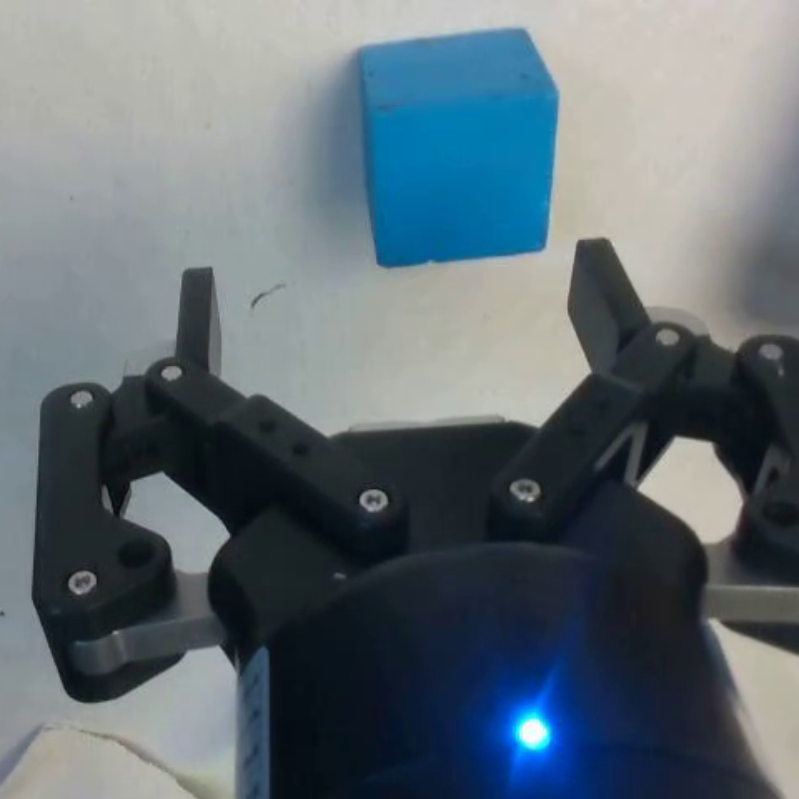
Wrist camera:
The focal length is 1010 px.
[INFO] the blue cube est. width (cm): 5
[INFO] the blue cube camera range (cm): 28
